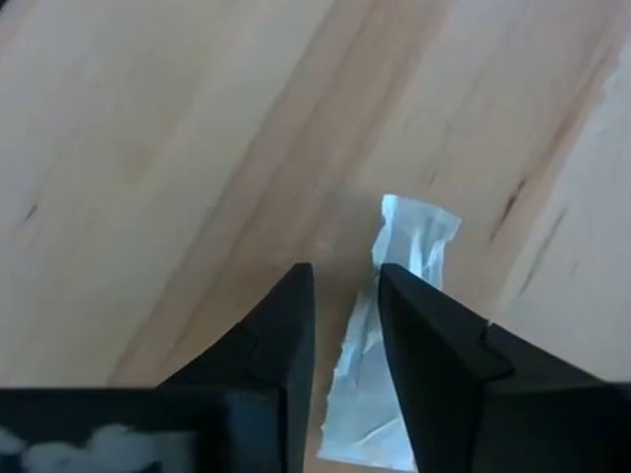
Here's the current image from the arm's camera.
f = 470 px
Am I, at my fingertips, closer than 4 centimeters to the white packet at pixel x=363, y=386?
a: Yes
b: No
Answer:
a
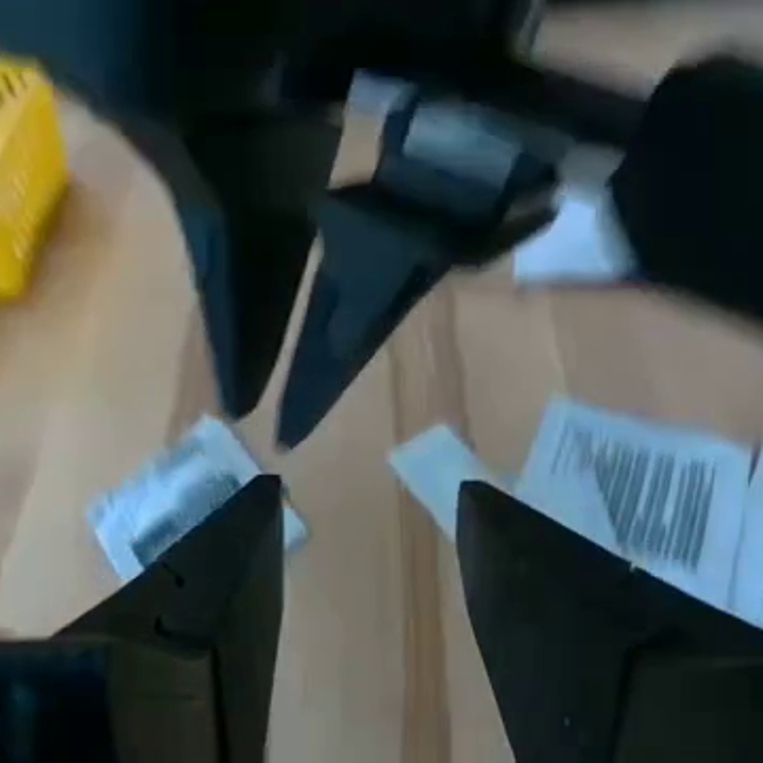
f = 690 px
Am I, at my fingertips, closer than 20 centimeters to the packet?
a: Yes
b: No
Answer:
a
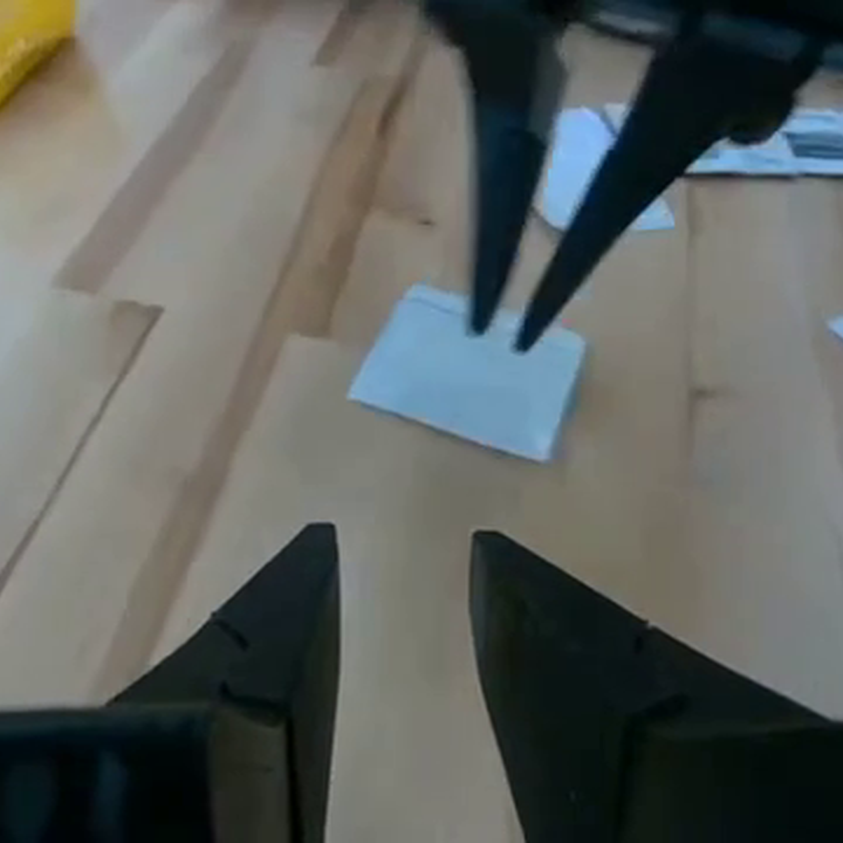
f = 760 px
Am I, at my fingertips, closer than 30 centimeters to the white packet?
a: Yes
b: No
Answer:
a
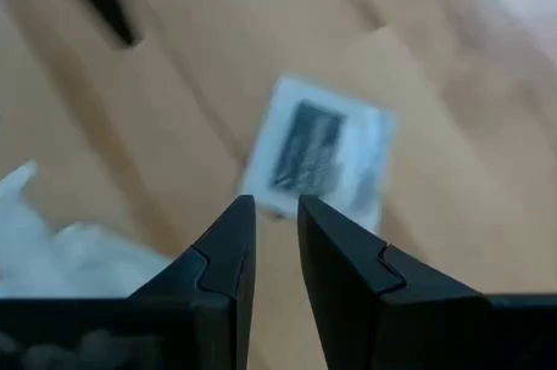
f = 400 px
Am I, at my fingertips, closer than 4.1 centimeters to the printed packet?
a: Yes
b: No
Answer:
b
